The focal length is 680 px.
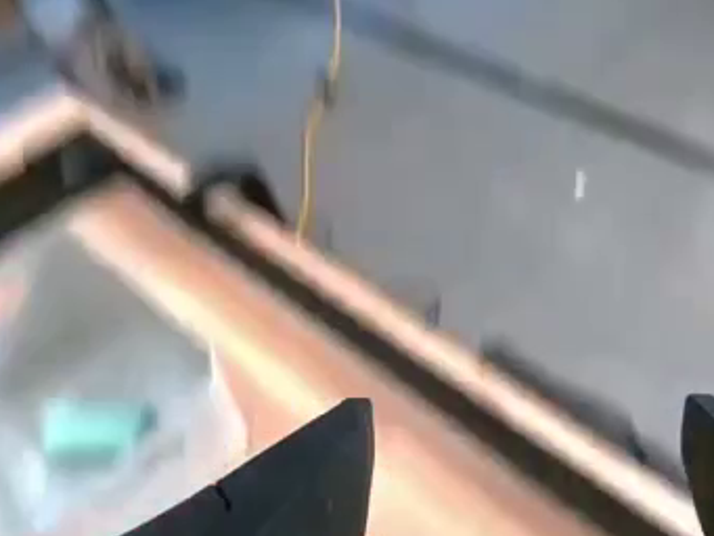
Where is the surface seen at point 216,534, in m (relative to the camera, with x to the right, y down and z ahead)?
(-0.013, 0.025, 0.065)

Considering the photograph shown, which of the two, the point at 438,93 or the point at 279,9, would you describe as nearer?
the point at 438,93

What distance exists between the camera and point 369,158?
2.047m

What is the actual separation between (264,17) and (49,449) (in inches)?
101.85

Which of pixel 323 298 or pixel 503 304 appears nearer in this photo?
pixel 323 298

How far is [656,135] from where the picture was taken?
1.856 m

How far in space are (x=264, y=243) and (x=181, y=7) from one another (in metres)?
2.726

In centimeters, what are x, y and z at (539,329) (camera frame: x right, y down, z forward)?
(41.1, 13.8, 148.4)

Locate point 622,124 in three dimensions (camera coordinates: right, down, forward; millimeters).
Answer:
(778, -423, 1915)

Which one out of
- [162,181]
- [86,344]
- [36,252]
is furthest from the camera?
[162,181]

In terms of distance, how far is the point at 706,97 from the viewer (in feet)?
6.325

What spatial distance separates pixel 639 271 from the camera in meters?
1.536

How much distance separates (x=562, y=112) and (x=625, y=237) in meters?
0.565

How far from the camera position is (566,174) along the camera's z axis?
71.52 inches

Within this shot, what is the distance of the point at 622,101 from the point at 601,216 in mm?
519

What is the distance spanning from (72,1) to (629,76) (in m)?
2.199

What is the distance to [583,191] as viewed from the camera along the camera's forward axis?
176.3 cm

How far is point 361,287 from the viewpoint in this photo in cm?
53.0

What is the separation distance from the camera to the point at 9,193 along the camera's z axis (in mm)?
658

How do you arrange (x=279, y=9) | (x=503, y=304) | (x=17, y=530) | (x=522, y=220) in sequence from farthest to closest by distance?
(x=279, y=9) > (x=522, y=220) > (x=503, y=304) > (x=17, y=530)

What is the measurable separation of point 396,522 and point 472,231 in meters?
1.417

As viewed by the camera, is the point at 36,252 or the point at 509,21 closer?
the point at 36,252

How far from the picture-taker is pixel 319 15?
8.964 ft
